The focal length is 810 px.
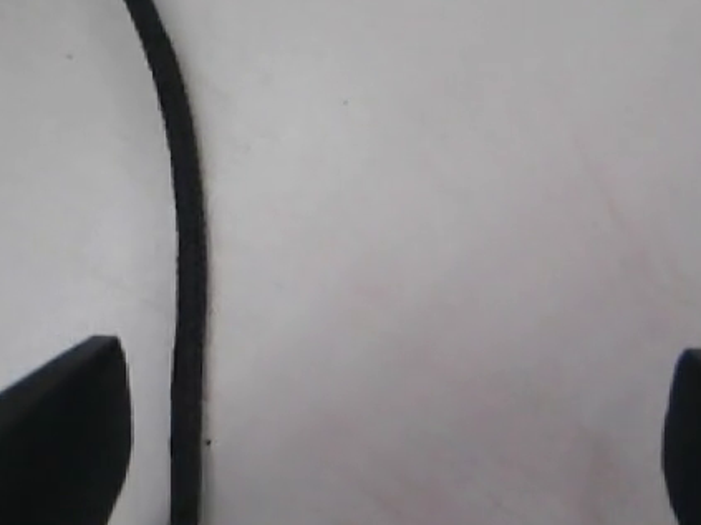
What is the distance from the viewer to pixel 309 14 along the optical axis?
0.658ft

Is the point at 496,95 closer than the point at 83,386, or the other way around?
the point at 83,386

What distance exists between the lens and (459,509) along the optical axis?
193 mm

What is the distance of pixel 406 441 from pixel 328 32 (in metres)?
0.101

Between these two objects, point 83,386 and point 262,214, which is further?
point 262,214

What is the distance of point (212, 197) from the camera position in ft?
0.646

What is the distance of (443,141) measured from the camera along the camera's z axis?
19.9 centimetres

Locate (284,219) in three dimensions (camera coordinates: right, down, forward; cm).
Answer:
(-1.6, -1.0, 19.7)

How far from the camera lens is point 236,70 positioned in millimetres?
199

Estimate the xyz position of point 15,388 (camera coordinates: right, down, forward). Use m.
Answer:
(-0.040, 0.015, 0.101)

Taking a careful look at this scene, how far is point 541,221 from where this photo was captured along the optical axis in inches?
7.81

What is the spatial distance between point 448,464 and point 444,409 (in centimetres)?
1.2

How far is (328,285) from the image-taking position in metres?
0.196

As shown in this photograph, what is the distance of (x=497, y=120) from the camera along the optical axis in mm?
200

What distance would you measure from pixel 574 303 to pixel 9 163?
139 millimetres

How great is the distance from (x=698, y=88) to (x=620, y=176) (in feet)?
0.101

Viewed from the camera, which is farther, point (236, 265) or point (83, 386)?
point (236, 265)

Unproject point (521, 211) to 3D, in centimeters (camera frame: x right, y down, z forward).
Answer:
(4.2, -1.3, 19.8)

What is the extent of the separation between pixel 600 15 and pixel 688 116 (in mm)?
34

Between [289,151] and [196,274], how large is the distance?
3.7cm

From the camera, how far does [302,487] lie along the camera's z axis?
0.193 m
